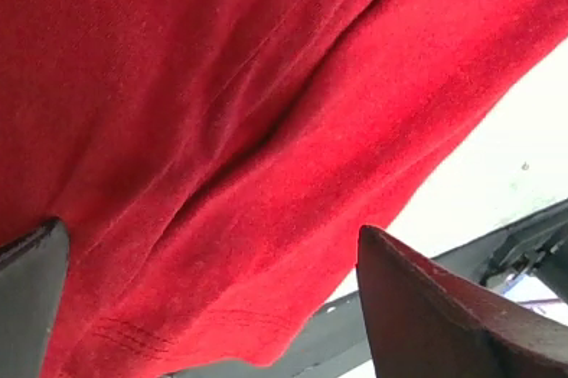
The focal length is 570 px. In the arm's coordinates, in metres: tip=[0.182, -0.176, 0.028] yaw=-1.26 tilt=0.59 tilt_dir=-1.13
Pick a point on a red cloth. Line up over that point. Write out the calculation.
Red cloth: pixel (201, 41)
Going straight down, the gripper lands at: (183, 204)
Error right in the image ≈ 0.009 m
Error up in the image ≈ 0.048 m
Image right, in the arm's axes = (cos(yaw), sin(yaw)) = (cos(-1.26), sin(-1.26)) = (0.306, -0.952)
Image up, in the arm's axes = (-sin(yaw), cos(yaw)) = (0.952, 0.306)
Move = error right * image right + error up * image up = 0.009 * (0.306, -0.952) + 0.048 * (0.952, 0.306) = (0.048, 0.006) m
New position = tip + move = (0.182, -0.176) + (0.048, 0.006) = (0.230, -0.170) m
Length of the move = sqrt(0.048^2 + 0.006^2) = 0.048 m
Already lined up (within 0.02 m)? 0.048 >= 0.02, so no
